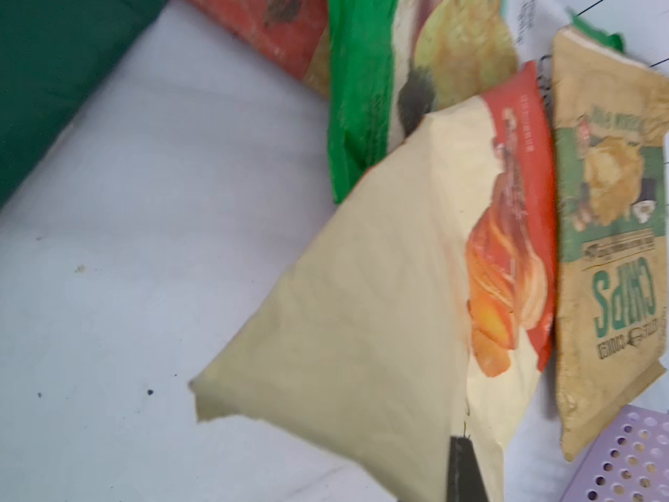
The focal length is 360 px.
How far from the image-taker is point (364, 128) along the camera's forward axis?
17.1 centimetres

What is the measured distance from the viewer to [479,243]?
18.8 centimetres

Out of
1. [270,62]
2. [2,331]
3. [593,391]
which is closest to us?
[2,331]

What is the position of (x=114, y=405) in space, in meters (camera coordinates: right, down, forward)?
(-0.079, 0.054, 0.155)

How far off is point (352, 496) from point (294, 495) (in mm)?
33

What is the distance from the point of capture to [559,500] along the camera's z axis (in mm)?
264

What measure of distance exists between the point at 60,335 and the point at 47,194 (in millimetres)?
46

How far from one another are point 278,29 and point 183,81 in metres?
0.047

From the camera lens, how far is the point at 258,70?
175 mm

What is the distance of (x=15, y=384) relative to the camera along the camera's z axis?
0.479 ft

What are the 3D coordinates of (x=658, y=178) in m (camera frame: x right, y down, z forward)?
(0.319, -0.069, 0.292)

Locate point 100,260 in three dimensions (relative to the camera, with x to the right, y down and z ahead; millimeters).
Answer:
(-81, 4, 154)

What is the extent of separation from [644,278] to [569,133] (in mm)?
169

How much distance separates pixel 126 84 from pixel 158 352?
0.096 meters

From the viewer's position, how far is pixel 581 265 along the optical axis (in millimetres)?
229

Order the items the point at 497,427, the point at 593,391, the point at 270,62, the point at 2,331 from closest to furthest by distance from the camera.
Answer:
the point at 2,331 < the point at 270,62 < the point at 497,427 < the point at 593,391

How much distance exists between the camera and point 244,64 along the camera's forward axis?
0.173m

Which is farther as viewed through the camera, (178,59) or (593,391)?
(593,391)

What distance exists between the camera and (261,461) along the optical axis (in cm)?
17.4

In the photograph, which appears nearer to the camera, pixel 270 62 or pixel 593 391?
pixel 270 62

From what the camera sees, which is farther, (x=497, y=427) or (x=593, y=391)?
(x=593, y=391)

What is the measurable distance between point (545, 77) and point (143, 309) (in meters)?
0.288

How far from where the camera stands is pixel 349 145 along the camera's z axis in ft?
0.561
